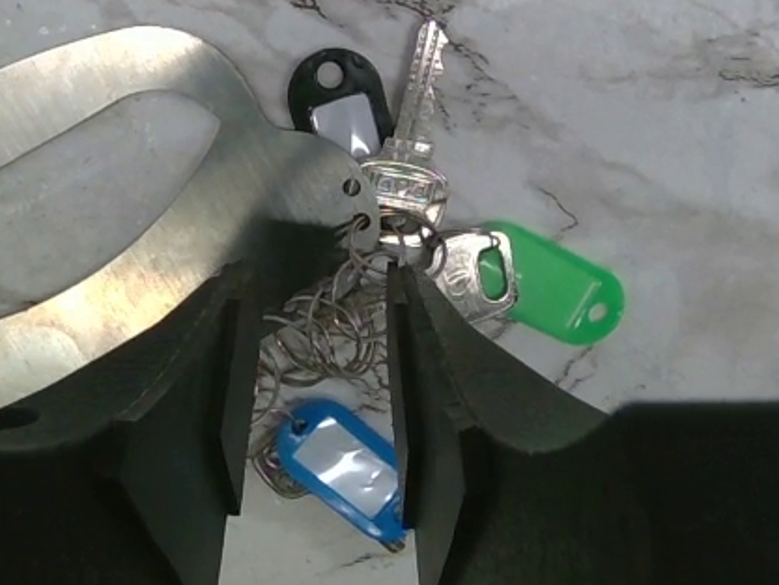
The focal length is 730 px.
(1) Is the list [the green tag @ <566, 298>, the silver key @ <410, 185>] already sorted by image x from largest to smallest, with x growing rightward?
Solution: yes
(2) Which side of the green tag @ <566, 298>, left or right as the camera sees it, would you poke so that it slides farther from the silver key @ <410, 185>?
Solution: left
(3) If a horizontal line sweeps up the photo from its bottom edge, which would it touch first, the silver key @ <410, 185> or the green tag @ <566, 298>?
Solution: the green tag
